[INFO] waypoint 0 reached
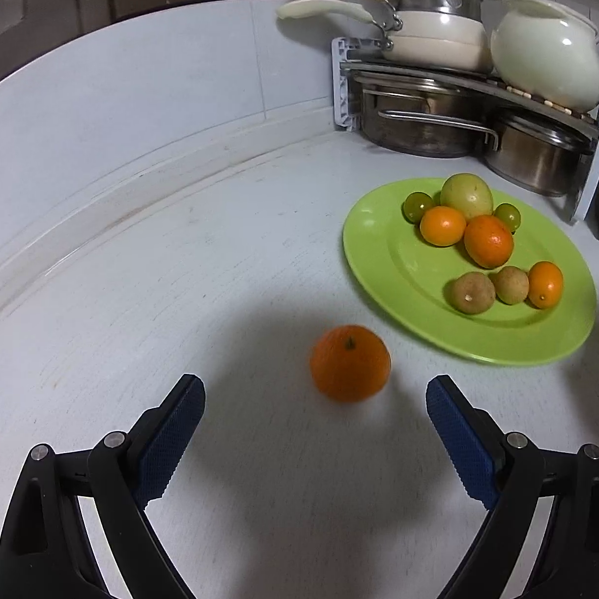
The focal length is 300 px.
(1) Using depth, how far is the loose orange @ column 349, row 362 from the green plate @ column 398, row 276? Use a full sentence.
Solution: The actual distance between the loose orange @ column 349, row 362 and the green plate @ column 398, row 276 is close to 8.6cm.
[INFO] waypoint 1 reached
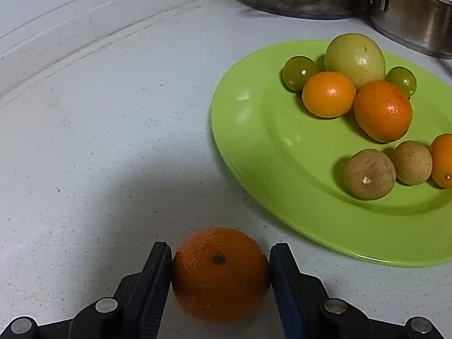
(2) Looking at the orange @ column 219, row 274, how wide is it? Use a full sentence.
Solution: The orange @ column 219, row 274 measures 3.5cm across.
